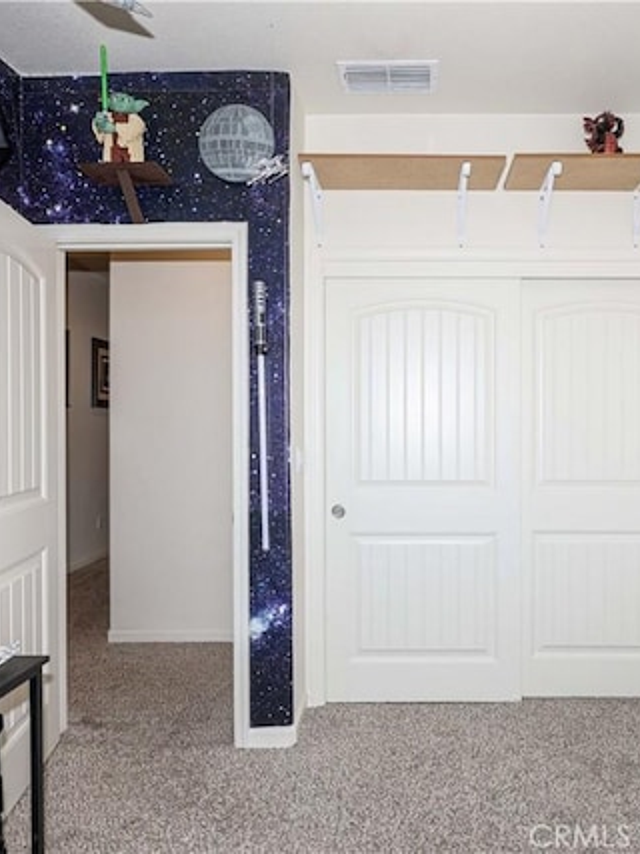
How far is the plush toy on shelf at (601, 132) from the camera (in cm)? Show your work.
Opposite edges: (604, 110), (604, 154)
Real size ~ 17.4 cm
Size in the image = 154 - 110 = 44 px
Focal length ~ 690 px
Distance from the camera = focal length * real size / size in the image = 690 * 17.4 / 44 = 272.9 cm
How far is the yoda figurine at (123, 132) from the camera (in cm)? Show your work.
Opposite edges: (117, 92), (117, 162)
Real size ~ 24.9 cm
Size in the image = 162 - 92 = 70 px
Distance from the camera = focal length * real size / size in the image = 690 * 24.9 / 70 = 245.4 cm
